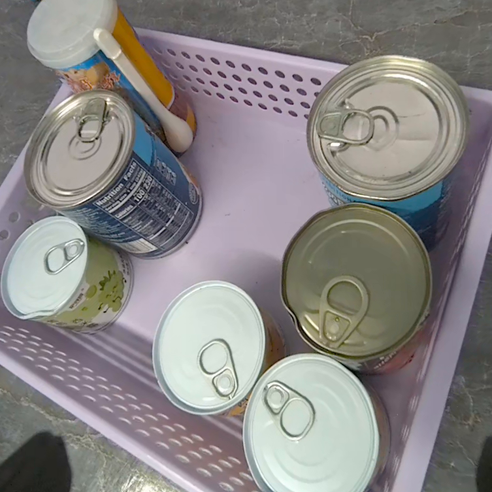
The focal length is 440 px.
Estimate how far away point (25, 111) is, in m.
0.490
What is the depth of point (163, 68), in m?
0.395
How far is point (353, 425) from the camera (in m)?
0.230
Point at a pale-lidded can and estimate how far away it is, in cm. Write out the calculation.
Position in the image: (389, 119)
Edges: (307, 126), (458, 162)
Size in pixels = sqrt((458 - 307)**2 + (162 - 126)**2) = 155 px
Physical size ~ 8.1 cm
Depth = focal length * physical size / size in pixels = 440 * 8.1 / 155 = 23.0 cm
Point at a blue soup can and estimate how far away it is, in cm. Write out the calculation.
Position in the image: (106, 174)
Edges: (84, 229), (146, 127)
Size in pixels = sqrt((146 - 84)**2 + (229 - 127)**2) = 119 px
Physical size ~ 7.7 cm
Depth = focal length * physical size / size in pixels = 440 * 7.7 / 119 = 28.5 cm
